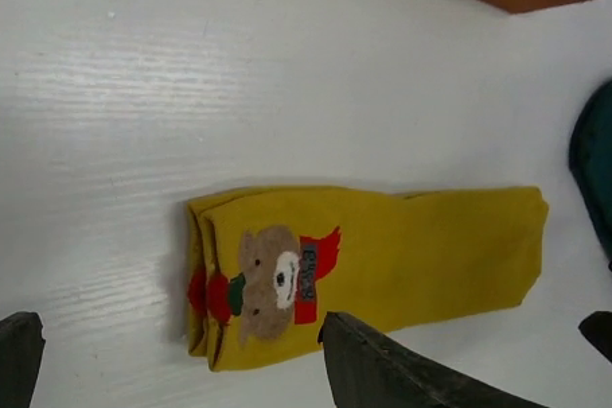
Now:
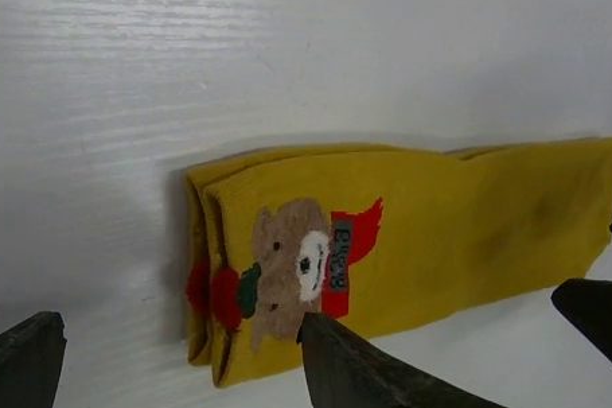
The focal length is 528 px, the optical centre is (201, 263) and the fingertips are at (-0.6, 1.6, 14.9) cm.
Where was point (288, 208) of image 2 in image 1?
[265, 232]
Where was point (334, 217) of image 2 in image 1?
[302, 240]
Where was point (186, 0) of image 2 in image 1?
[188, 78]
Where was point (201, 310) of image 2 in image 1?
[199, 310]
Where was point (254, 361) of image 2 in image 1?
[241, 355]
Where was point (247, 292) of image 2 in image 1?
[234, 295]
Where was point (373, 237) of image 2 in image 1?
[334, 258]
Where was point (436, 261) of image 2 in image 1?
[388, 281]
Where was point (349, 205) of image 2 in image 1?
[313, 231]
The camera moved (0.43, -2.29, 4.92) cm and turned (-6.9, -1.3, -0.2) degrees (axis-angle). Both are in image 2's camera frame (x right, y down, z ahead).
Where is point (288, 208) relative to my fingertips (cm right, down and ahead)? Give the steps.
In image 1: (265, 232)
Lens distortion: small
With the camera's turn undone = (265, 232) rotated by (6.9, 1.3, 0.2) degrees = (278, 167)
Parallax in y = 167 - 208 = -41 px
Pixels from centre = 167 - 263 = -96 px
Depth = (focal length * move down - pixels from centre * move ahead) / parallax = (528 * (-2.29) - (-96) * 4.92) / (-41) = (-1209.12 - (-472.32)) / (-41) = -736.8 / (-41) = 18.0 cm
Right of the camera = (x - centre x) * depth / focal length = (288 - 201) * 18.0 / 528 = 3.0 cm
Down from the camera = (y - centre y) * depth / focal length = (208 - 263) * 18.0 / 528 = -1.9 cm
From the fingertips = (right, down, depth) - fingertips = (3.0, -1.9, 18.0) - (-0.6, 1.6, 14.9) = (3.6, -3.5, 3.1) cm
Between the fingers? no
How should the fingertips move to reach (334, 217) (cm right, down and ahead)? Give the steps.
In image 1: (302, 240)
Lens distortion: small
With the camera's turn undone = (302, 240) rotated by (6.9, 1.3, 0.2) degrees = (316, 176)
Parallax in y = 176 - 217 = -41 px
Pixels from centre = 176 - 263 = -87 px
Depth = (focal length * move down - pixels from centre * move ahead) / parallax = (528 * (-2.29) - (-87) * 4.92) / (-41) = (-1209.12 - (-428.04)) / (-41) = -781.08 / (-41) = 19.1 cm
Right of the camera = (x - centre x) * depth / focal length = (334 - 201) * 19.1 / 528 = 4.8 cm
Down from the camera = (y - centre y) * depth / focal length = (217 - 263) * 19.1 / 528 = -1.7 cm
From the fingertips = (right, down, depth) - fingertips = (4.8, -1.7, 19.1) - (-0.6, 1.6, 14.9) = (5.4, -3.3, 4.2) cm
Between the fingers? no
